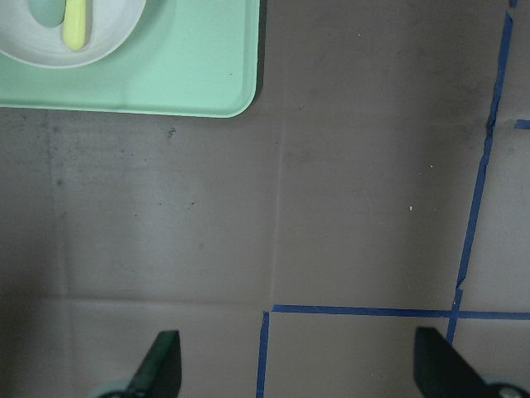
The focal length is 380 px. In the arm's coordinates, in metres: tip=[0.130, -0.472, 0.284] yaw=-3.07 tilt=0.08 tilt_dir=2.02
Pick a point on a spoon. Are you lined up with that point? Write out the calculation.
Spoon: pixel (46, 12)
Where the gripper would land: (271, 206)
Gap right in the picture ~ -0.222 m
Gap up in the picture ~ 0.208 m
Picture right, in the arm's axes = (cos(yaw), sin(yaw)) = (cos(-3.07), sin(-3.07)) = (-0.997, -0.072)
Picture up, in the arm's axes = (-sin(yaw), cos(yaw)) = (0.072, -0.997)
Move = gap right * picture right + gap up * picture up = -0.222 * (-0.997, -0.072) + 0.208 * (0.072, -0.997) = (0.236, -0.191) m
New position = tip + move = (0.130, -0.472) + (0.236, -0.191) = (0.366, -0.663) m
Length of the move = sqrt(0.236**2 + (-0.191)**2) = 0.304 m
Lined up (within 0.02 m)? 0.304 >= 0.02, so no
